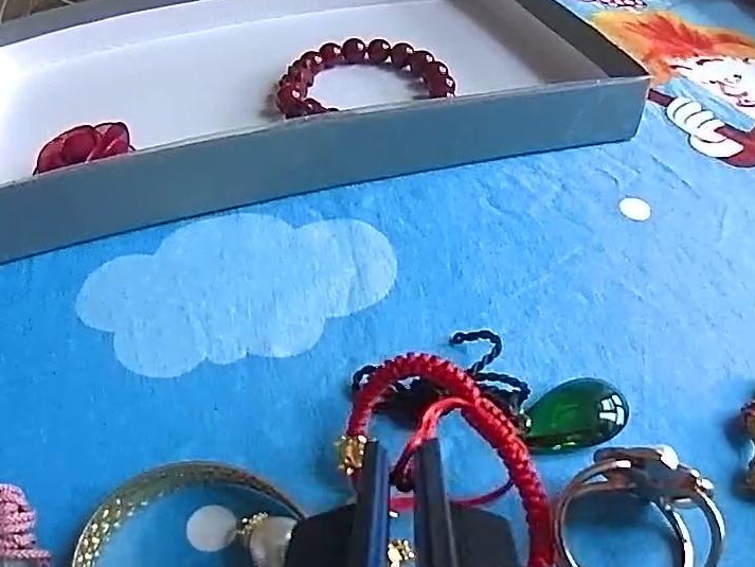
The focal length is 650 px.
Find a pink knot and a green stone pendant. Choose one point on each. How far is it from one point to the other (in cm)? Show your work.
Pink knot: at (1, 520), depth: about 12.5 cm
Green stone pendant: at (577, 415), depth: about 16.6 cm
Difference across the image: about 14.1 cm
Depth difference = 16.6 - 12.5 = 4.1 cm
Straight-line distance = sqrt(difference across the image^2 + depth difference^2) = sqrt(14.1^2 + 4.1^2) = 14.7 cm
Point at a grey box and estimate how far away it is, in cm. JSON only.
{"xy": [183, 61], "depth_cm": 30.1}
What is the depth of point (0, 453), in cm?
15.3
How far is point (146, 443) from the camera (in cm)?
16.0
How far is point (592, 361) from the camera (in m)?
0.186
